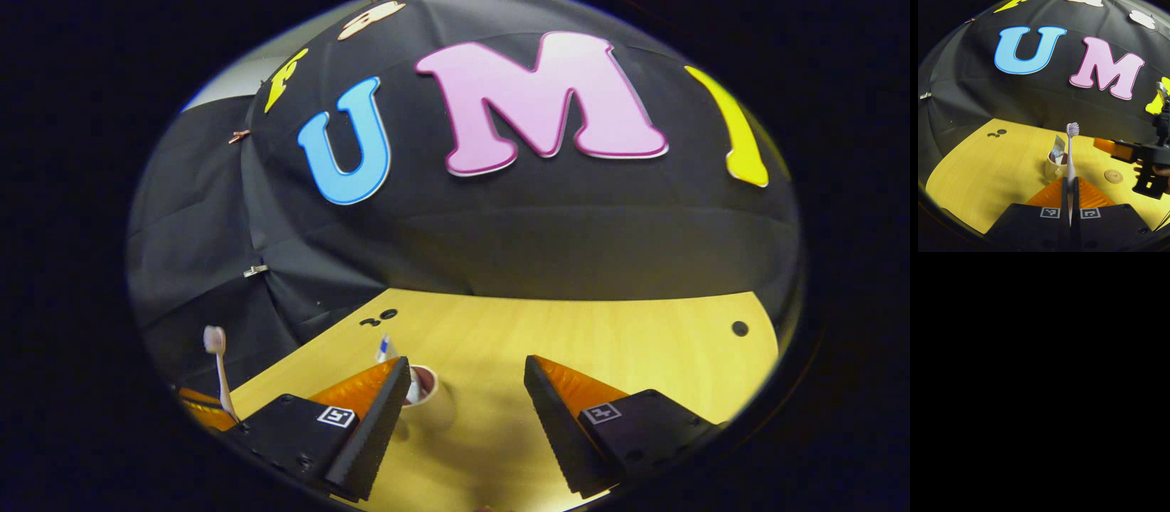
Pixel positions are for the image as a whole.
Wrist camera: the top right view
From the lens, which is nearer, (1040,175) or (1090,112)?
(1040,175)

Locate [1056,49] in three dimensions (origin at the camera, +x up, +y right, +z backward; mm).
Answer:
(350, 25, -364)

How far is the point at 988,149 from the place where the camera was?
16.39 inches

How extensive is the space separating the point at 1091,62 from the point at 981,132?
61.7cm

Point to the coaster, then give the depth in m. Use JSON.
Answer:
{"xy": [1113, 176], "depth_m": 0.343}

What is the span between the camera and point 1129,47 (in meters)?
0.28

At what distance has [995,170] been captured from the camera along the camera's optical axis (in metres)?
0.33

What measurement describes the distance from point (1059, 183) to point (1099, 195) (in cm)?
5.1

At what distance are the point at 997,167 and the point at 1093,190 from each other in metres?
0.34

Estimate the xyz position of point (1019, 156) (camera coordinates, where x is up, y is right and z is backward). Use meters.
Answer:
(-0.128, -0.098, -0.417)

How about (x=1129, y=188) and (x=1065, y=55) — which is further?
(x=1065, y=55)

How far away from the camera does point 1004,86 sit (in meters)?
0.48

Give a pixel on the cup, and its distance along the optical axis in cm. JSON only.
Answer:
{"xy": [1054, 169], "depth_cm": 27.5}

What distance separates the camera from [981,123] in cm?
58.6

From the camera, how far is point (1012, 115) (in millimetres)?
595

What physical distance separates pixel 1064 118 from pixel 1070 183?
0.46 m

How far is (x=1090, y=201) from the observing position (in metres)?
0.07

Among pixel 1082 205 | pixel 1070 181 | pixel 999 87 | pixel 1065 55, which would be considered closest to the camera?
pixel 1082 205

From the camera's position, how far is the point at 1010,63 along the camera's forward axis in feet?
1.34

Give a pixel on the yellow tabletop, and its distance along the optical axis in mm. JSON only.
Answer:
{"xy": [987, 175], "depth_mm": 300}

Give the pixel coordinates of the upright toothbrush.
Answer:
(1070, 154)
